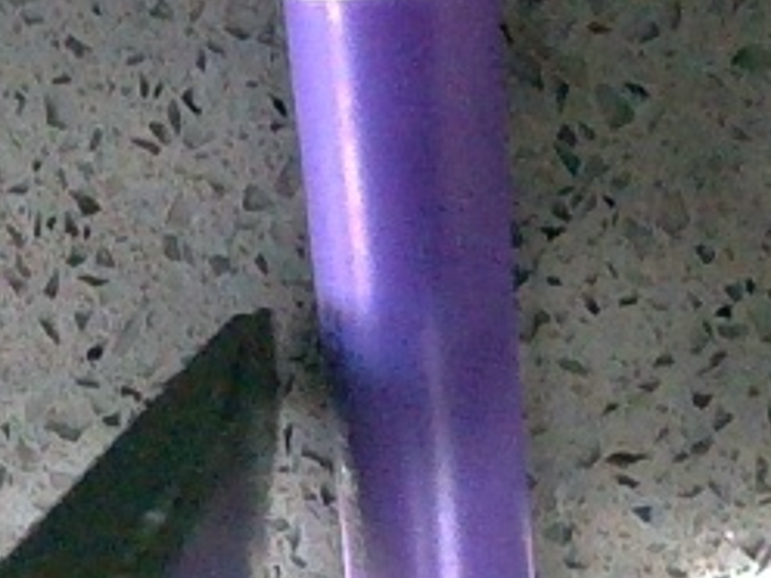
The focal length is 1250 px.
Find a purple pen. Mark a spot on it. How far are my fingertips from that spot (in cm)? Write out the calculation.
Where the fingertips would meet: at (529, 367), depth ≈ 10.2 cm
Purple pen: at (396, 17), depth ≈ 8.6 cm
Ahead = object depth − fingertip depth = 8.6 − 10.2 = -1.6 cm
Right of the fingertips ≈ -1.1 cm
Down from the fingertips ≈ -2.7 cm
Total distance = √(ahead² + right² + down²) = √((-1.6)² + (-1.1)² + (-2.7)²) = 3.3 cm
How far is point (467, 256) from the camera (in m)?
0.092
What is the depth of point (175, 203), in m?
0.101
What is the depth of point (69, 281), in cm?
10.2
